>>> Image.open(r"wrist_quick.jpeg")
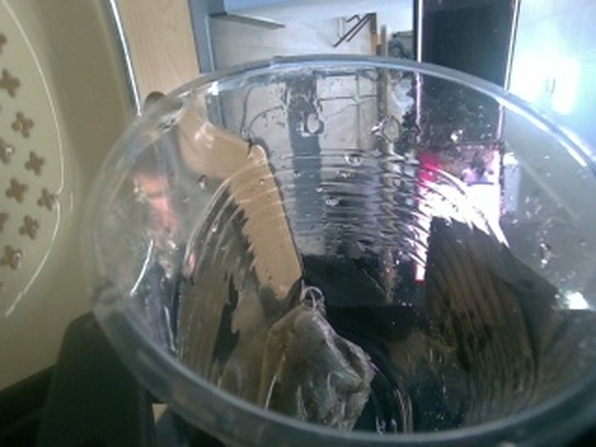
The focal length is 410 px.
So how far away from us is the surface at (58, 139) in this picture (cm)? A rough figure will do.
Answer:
14
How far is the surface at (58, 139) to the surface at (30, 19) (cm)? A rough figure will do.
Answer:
4
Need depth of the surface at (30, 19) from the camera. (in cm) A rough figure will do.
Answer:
12
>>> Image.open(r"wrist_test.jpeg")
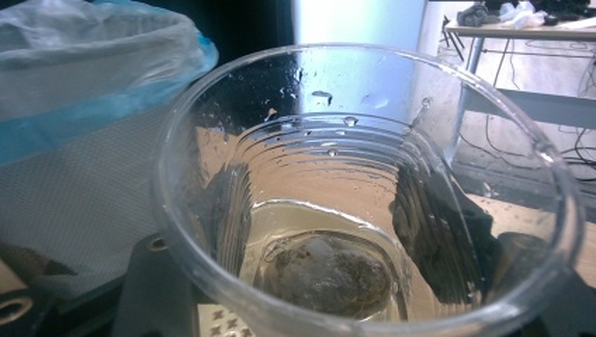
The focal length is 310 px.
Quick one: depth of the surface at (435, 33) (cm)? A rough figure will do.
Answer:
174
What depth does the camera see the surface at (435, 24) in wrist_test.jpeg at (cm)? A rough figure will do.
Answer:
169
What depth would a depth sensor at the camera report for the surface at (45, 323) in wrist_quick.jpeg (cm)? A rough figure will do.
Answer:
12
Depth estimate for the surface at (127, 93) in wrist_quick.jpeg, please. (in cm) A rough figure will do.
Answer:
14
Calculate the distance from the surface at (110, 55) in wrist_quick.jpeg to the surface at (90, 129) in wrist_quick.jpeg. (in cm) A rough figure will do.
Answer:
3
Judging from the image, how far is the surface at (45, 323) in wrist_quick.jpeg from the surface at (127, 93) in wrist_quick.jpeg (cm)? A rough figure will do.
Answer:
8
